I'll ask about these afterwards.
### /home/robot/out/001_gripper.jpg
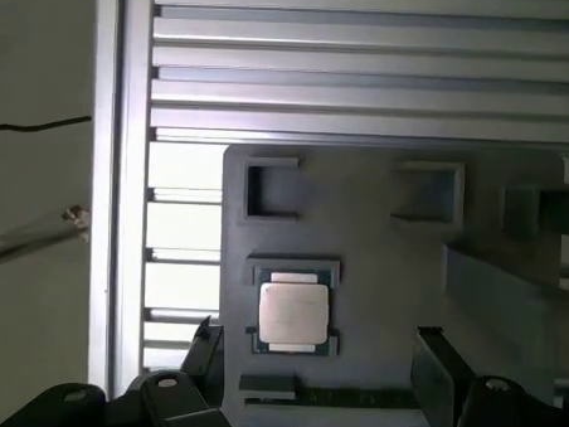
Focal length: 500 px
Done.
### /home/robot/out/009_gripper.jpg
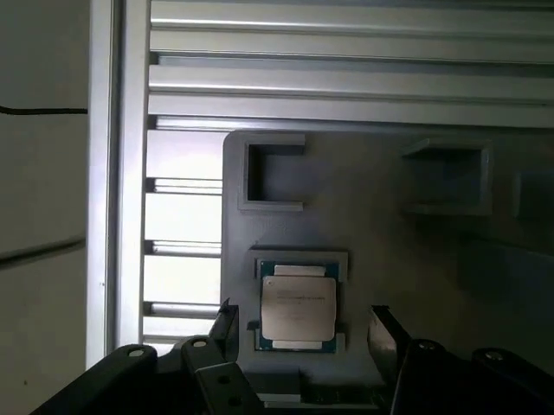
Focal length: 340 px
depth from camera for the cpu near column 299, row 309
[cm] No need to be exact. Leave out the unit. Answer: 20
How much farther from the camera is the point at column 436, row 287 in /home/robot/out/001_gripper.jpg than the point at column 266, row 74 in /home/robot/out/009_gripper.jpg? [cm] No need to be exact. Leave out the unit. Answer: 11
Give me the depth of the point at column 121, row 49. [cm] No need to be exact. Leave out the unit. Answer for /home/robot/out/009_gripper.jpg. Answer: 21
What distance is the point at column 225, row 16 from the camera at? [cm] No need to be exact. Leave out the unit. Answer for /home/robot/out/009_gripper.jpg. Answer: 21
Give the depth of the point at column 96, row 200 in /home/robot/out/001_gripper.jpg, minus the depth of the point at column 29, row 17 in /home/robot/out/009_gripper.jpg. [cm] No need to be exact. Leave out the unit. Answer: -70
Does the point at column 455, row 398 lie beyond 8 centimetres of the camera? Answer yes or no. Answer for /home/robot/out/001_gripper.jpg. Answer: yes
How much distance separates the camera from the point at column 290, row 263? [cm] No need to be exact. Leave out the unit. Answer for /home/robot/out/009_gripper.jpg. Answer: 20
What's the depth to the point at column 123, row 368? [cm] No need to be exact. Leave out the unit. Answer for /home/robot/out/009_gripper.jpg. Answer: 9
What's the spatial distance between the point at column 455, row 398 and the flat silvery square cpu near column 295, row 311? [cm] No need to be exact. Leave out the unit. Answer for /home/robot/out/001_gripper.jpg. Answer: 20
